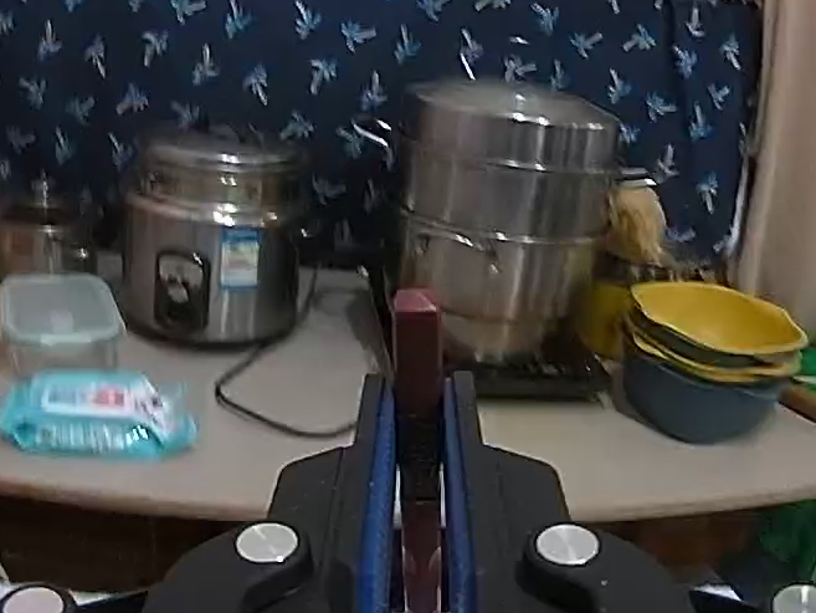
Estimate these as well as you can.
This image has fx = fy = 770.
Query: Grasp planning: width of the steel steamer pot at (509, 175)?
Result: ~25 centimeters
